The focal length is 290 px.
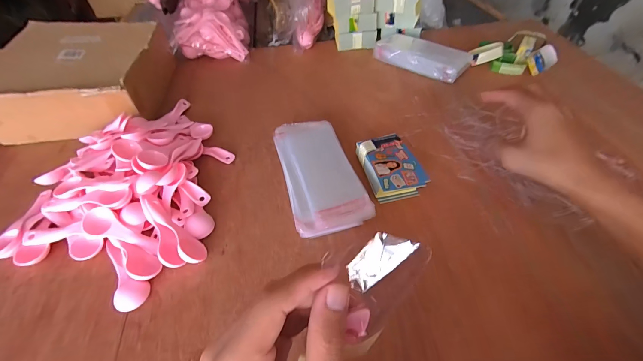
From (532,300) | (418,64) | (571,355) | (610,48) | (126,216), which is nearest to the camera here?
(571,355)

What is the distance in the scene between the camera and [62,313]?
1.049 ft

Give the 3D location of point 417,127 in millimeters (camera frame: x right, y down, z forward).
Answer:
(165, -90, 494)

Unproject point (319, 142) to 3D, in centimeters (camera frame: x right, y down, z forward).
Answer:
(-0.3, -5.9, 45.4)

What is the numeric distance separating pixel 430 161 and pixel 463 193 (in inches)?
2.83

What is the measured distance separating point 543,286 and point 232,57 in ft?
2.419

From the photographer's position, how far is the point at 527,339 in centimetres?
28.6

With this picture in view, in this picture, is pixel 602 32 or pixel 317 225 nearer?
pixel 317 225

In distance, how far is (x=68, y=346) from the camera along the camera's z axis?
29.8cm

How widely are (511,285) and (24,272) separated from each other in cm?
57.5

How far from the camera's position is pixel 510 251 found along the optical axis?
344 mm

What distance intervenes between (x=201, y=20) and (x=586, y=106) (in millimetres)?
829

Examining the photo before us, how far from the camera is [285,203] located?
404 mm

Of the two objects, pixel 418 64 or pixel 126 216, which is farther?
pixel 418 64

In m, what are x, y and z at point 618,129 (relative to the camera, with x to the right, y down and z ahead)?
(0.514, -0.088, 0.500)

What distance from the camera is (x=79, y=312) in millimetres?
319

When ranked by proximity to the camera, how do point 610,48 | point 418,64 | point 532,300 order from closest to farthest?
1. point 532,300
2. point 418,64
3. point 610,48

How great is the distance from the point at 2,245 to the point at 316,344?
1.462 feet

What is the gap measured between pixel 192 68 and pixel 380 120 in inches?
19.47

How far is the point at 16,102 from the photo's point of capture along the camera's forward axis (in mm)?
458

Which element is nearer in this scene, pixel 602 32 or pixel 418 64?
pixel 418 64

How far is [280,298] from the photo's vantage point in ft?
0.470

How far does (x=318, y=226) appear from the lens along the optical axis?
0.360m
